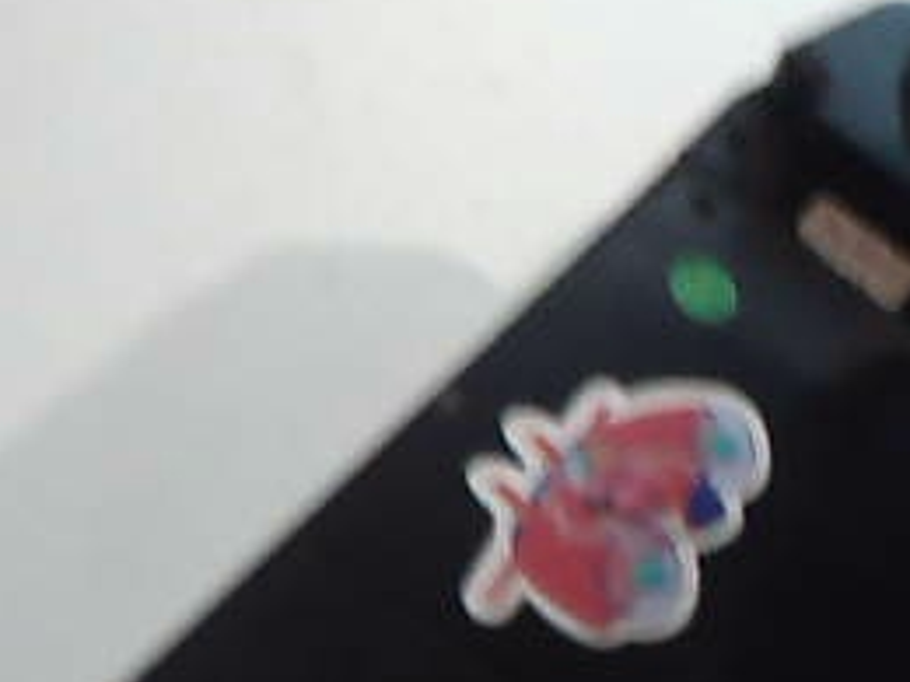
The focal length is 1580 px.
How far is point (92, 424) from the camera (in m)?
0.211
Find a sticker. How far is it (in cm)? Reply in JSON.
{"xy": [610, 494], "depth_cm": 20.0}
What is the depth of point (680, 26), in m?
0.282
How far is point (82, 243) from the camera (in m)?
0.223
